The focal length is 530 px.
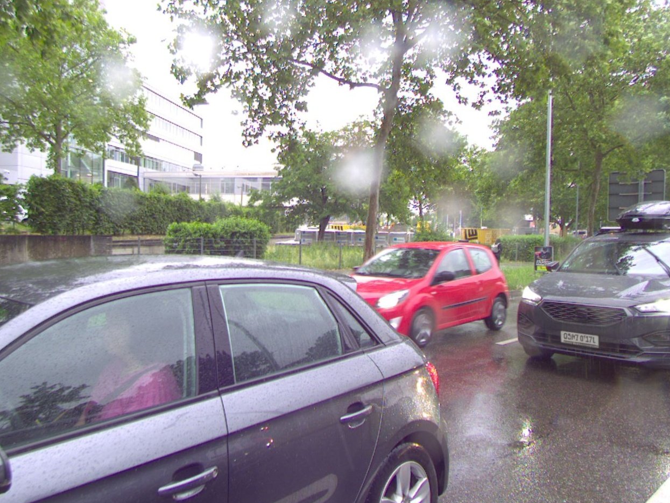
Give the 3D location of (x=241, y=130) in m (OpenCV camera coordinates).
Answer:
(-2.46, -3.06, 13.74)

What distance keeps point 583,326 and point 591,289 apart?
1.32 feet

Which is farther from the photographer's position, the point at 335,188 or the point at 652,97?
the point at 335,188

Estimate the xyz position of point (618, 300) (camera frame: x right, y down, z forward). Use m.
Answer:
(2.99, 0.50, 6.16)

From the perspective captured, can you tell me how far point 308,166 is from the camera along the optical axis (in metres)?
33.4

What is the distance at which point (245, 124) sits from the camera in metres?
13.9

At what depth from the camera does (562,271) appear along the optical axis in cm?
743

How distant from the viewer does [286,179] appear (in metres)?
33.0

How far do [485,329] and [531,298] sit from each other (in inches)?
104

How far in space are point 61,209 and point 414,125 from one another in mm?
11656

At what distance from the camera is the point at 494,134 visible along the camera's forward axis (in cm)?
2538

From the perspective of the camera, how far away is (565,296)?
21.2 feet

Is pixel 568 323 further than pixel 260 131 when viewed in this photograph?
No

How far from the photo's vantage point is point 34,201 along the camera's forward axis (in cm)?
1624

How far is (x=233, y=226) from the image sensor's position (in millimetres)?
21511

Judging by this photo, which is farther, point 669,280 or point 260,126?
point 260,126

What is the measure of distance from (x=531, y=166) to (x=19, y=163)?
149 ft

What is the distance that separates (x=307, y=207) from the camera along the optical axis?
3721 cm

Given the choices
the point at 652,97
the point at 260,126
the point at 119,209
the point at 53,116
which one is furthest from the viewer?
the point at 53,116

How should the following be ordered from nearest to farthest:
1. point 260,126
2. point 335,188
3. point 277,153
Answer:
point 260,126 < point 277,153 < point 335,188

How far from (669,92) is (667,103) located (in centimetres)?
173

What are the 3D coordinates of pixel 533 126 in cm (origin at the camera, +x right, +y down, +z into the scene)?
(856, -529, 2453)

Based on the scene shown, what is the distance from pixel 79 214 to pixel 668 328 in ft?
56.0
